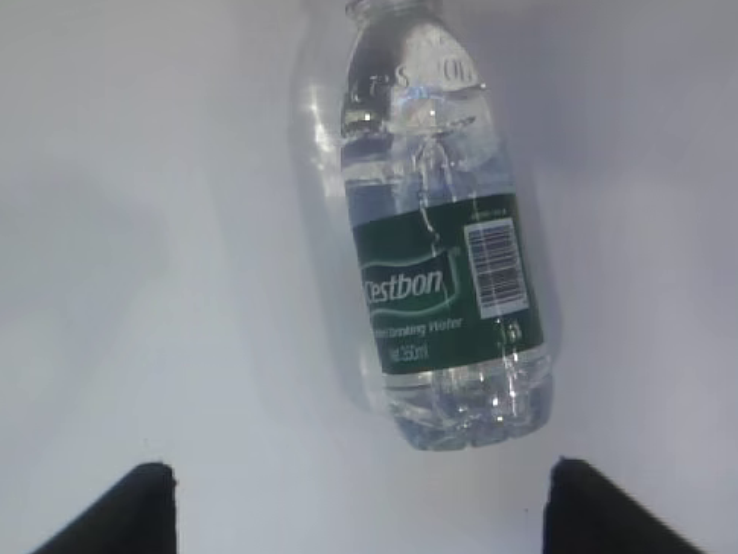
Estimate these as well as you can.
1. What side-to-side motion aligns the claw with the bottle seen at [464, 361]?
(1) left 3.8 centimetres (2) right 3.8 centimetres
2
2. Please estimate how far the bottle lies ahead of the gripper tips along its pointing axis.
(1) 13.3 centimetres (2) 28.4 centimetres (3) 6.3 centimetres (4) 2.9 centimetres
1
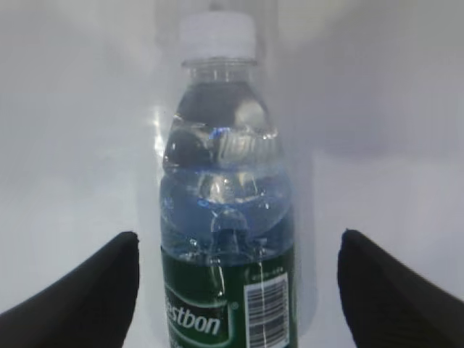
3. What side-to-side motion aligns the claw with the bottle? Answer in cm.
left 0.5 centimetres
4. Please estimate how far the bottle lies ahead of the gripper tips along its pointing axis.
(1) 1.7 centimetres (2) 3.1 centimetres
2
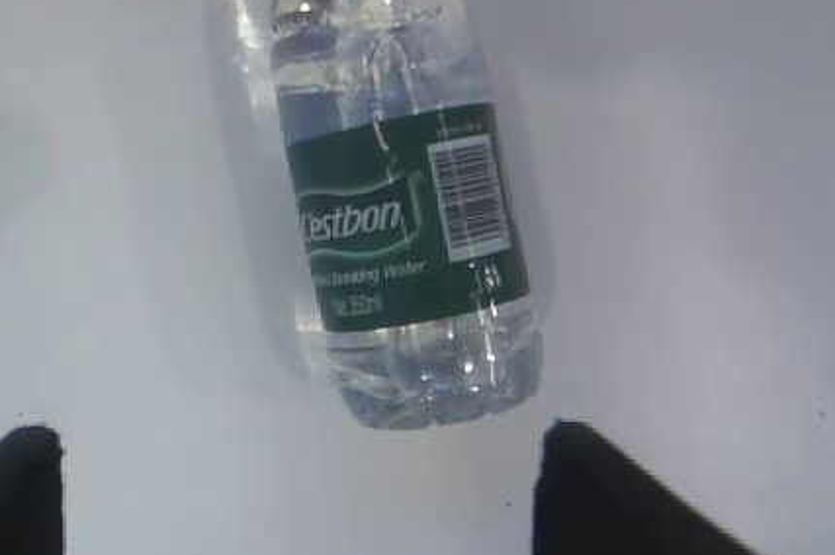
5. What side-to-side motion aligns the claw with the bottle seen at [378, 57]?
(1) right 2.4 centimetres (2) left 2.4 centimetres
1
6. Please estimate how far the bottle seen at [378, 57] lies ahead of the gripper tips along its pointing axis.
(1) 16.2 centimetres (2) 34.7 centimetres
1
